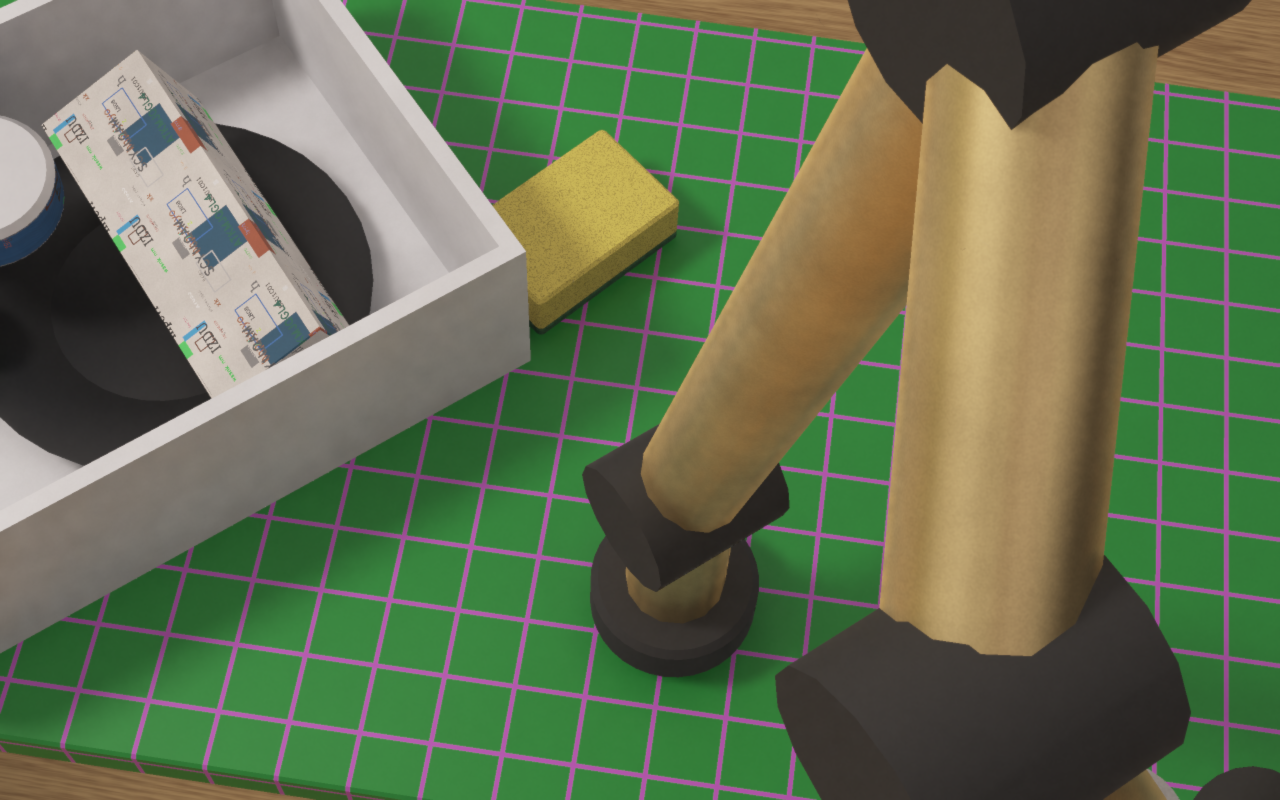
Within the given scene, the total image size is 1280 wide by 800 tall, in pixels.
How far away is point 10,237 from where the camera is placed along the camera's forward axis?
3.436 feet

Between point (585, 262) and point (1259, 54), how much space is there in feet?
5.115

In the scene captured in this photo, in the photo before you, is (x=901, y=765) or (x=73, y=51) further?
(x=73, y=51)

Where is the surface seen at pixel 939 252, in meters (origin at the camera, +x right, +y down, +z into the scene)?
(0.070, -0.035, 0.446)

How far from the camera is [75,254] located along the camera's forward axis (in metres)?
1.144

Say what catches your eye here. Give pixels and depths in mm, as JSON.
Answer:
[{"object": "box", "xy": [191, 225], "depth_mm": 1039}]

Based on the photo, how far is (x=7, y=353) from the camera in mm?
1102

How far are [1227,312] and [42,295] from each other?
712 millimetres

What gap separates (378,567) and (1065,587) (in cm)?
66.2

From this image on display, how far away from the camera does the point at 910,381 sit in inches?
18.04

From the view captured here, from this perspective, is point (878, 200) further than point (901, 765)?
Yes

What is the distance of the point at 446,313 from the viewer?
1.024m

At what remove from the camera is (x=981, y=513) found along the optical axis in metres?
0.445

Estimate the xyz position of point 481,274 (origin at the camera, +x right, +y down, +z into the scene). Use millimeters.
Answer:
(-84, -67, 1013)

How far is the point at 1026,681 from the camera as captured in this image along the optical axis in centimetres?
44.6

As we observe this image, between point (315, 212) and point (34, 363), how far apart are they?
0.187 meters

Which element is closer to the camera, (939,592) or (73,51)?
(939,592)

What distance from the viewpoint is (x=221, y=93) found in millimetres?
1208
